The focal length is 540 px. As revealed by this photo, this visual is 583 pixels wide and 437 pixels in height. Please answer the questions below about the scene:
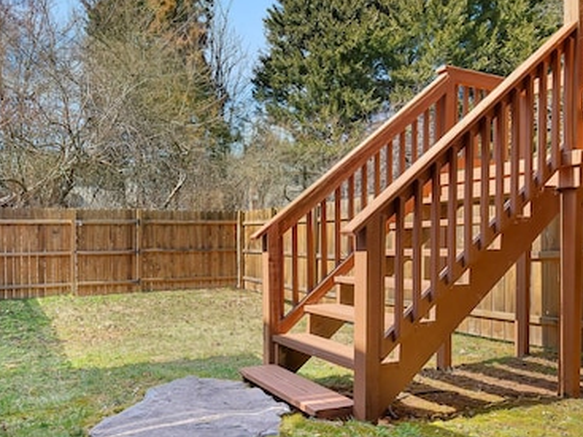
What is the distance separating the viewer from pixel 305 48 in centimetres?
1702

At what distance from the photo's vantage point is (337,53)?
15980mm

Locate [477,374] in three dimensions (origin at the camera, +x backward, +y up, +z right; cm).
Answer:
(-449, -123, 143)

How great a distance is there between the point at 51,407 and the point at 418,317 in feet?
7.40

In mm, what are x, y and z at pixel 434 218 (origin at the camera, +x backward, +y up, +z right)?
(-3204, -3, 786)

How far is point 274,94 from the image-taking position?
1725 cm

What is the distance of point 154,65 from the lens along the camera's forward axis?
12.1m

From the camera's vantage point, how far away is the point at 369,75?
16.3m

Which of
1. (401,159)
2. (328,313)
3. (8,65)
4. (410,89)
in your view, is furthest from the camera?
(410,89)

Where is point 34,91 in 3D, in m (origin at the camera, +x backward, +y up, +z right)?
(-10.45, 2.60, -5.23)

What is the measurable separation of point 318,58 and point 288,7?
2211 mm

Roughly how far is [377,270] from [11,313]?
639 centimetres

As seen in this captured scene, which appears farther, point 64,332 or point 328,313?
point 64,332

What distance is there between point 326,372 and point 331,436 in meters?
1.68

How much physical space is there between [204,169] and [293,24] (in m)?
5.88

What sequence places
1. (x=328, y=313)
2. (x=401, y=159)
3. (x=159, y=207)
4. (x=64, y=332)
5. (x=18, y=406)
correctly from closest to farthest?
(x=18, y=406) < (x=328, y=313) < (x=401, y=159) < (x=64, y=332) < (x=159, y=207)

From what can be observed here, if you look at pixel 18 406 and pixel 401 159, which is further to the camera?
pixel 401 159

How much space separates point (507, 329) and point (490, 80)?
258 centimetres

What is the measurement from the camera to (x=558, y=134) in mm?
3919

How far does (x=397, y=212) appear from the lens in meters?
3.11

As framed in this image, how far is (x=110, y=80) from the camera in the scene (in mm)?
11129

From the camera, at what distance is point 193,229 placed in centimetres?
1041

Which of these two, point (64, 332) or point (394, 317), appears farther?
point (64, 332)
